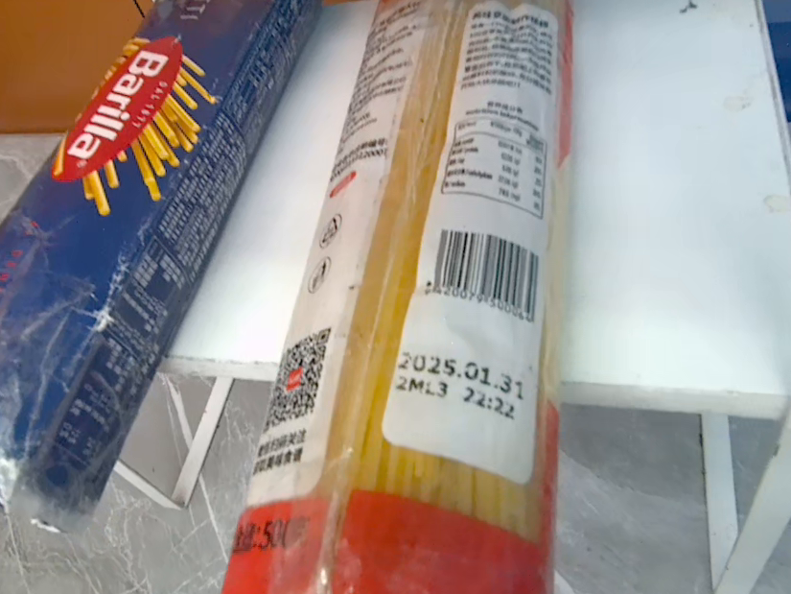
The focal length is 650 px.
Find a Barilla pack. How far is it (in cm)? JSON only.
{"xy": [11, 407], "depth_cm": 17.3}
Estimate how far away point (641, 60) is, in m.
0.24
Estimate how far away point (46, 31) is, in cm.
59.1
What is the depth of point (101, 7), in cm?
55.1
